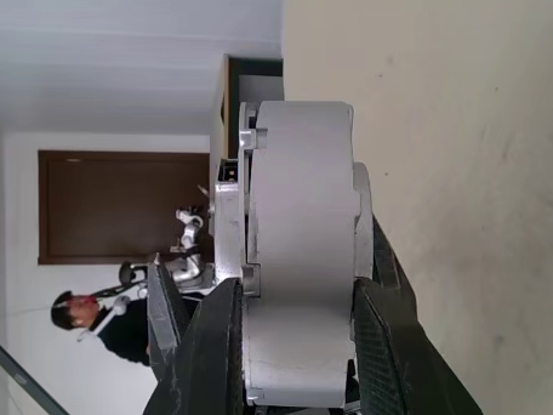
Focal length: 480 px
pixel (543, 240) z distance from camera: 20 centimetres
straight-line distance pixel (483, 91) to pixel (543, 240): 8 centimetres
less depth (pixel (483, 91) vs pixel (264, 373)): pixel (264, 373)
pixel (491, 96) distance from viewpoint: 23 centimetres
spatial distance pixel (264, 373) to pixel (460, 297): 18 centimetres
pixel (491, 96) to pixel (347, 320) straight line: 18 centimetres
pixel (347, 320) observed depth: 10 centimetres
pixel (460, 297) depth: 26 centimetres
